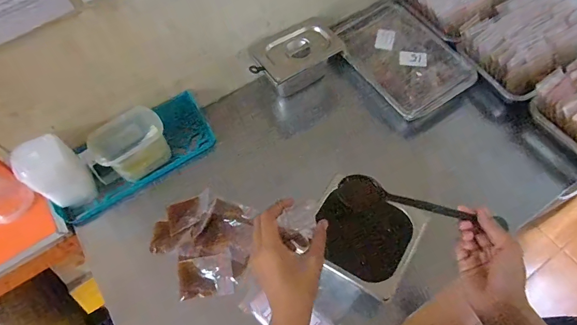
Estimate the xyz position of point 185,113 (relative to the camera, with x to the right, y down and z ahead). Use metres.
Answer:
(-0.213, -0.100, 0.768)

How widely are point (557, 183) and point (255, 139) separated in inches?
26.59

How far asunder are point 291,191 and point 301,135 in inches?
5.41

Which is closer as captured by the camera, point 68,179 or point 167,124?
point 68,179

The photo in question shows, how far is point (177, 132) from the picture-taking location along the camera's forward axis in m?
0.770

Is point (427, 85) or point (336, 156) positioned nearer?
point (427, 85)

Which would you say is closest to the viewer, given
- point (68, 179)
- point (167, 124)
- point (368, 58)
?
point (68, 179)

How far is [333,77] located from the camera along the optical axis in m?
0.840

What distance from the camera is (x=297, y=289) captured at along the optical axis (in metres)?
0.400

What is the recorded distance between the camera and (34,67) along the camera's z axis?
23.09 inches

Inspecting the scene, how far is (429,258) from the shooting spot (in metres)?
0.663

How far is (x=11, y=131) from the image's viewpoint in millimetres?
622

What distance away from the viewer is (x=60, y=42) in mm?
583

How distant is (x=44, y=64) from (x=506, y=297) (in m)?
0.725

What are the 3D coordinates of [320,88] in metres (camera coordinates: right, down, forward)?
(0.076, -0.169, 0.849)

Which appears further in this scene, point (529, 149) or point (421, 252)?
point (529, 149)

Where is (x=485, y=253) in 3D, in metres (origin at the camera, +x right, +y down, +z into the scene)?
(0.247, 0.114, 0.440)

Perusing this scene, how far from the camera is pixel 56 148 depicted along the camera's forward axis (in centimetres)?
64.6

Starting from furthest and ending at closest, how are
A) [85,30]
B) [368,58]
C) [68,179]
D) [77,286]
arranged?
[77,286]
[368,58]
[68,179]
[85,30]

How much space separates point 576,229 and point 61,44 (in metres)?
1.757

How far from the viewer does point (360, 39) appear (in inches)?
33.67

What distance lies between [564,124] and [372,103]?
376 mm

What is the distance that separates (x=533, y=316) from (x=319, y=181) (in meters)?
0.562
